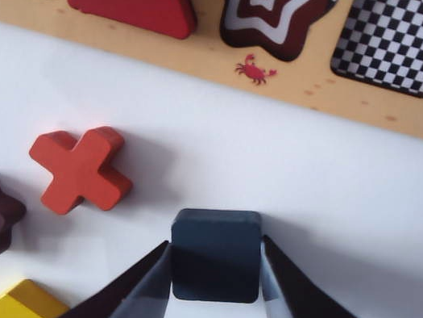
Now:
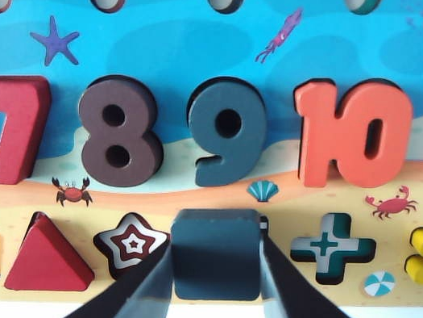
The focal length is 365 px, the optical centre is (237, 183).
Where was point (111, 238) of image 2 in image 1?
out of view
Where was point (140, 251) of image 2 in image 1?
[269, 6]
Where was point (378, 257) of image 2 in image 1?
out of view
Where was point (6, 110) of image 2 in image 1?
out of view
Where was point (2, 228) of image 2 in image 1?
out of view
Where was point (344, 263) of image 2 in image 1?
out of view
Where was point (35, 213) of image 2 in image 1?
out of view
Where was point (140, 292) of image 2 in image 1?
on the gripper
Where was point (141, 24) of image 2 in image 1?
out of view
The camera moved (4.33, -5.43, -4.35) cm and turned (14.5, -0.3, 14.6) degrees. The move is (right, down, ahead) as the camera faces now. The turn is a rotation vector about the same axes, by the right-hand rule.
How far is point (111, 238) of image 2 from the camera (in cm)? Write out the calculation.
Match in image 1: out of view, so can't triangulate
Depth by eye ≈ 16.0 cm
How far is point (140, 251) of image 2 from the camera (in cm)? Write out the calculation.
Match in image 1: (269, 6)
Lens distortion: small
Without the rotation = (269, 6) rotated by (-14.5, 0.3, -14.6) degrees = (237, 106)
Parallax in y = 106 - 251 = -145 px
Pixels from centre = 106 - 183 = -77 px
Depth = (focal length · move down - pixels from centre · move ahead) / parallax = (365 · (-5.43) - (-77) · (-4.35)) / (-145) = (-1981.95 - 334.95) / (-145) = -2316.9 / (-145) = 16.0 cm
